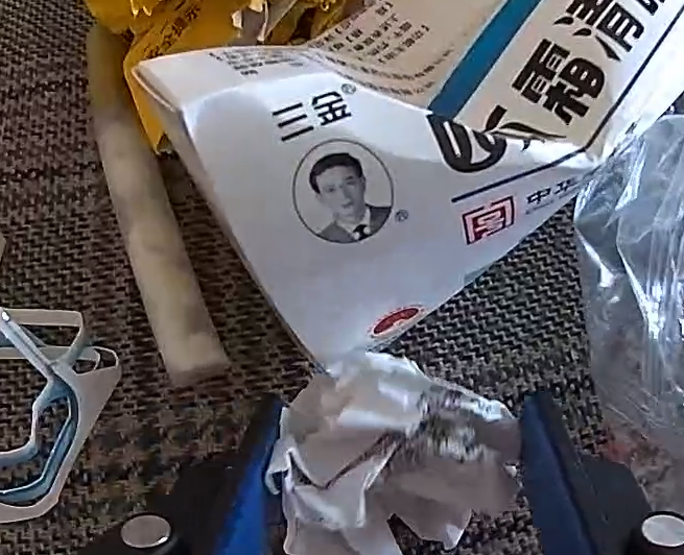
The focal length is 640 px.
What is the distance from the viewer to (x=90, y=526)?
4.89 inches

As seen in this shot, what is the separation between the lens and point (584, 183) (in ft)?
0.326

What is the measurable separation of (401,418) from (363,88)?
0.055 metres

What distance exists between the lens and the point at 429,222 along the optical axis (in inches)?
3.76

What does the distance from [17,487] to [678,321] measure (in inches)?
5.81

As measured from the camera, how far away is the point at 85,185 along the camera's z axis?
0.503ft

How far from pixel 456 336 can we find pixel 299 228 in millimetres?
69

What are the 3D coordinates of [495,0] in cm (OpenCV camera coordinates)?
(2.7, -5.0, 10.6)

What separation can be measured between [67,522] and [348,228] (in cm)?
9.1

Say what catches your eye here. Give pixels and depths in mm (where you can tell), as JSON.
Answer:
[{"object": "white foam strip", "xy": [152, 214], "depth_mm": 142}, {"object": "crumpled white paper wad", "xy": [393, 464], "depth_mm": 111}, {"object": "crushed white medicine box", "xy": [481, 78], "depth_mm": 99}, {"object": "blue-white cut-out scrap", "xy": [12, 350]}]

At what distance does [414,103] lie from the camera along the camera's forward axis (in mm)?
91

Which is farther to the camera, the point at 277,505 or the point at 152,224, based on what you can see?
the point at 152,224

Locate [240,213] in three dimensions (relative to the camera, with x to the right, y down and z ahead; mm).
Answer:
(-14, -9, 89)

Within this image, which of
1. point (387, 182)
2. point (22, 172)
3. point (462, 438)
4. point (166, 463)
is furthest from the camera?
point (22, 172)

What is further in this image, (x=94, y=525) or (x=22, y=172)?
(x=22, y=172)

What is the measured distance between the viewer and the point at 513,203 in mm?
97

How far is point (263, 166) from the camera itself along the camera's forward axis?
86 millimetres

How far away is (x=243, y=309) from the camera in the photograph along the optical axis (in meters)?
0.146
